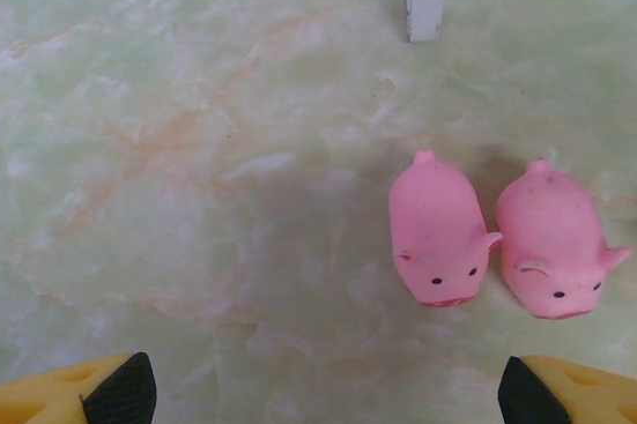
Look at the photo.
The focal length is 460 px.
The small rounded pink plastic pig located at (x=443, y=243) has a width of 3.2 centimeters.
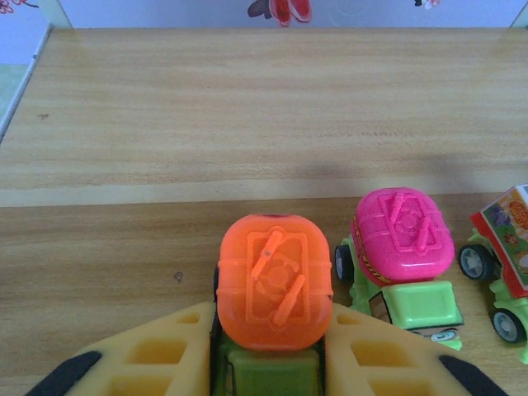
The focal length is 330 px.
The orange-topped toy located at (x=274, y=292) has a width of 2.5 centimeters.
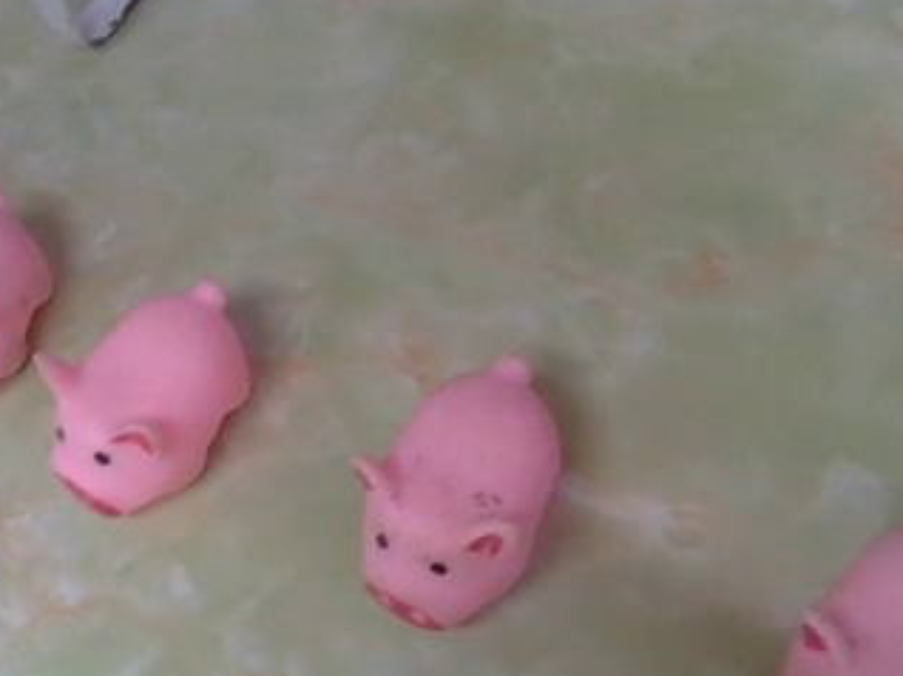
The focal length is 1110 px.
The pink pig located at (x=458, y=495) has a width of 4.4 centimeters.
